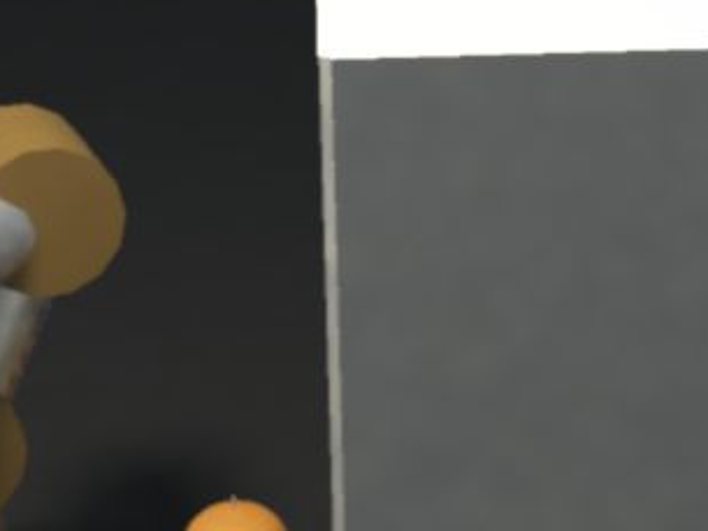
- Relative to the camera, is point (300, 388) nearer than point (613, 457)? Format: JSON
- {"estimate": false}
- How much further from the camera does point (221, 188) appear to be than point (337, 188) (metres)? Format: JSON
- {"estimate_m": 1.65}
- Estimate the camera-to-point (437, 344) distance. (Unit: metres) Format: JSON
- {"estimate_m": 0.60}
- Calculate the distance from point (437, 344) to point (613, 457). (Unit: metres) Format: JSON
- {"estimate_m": 0.07}
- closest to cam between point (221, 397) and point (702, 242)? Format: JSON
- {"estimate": "point (702, 242)"}
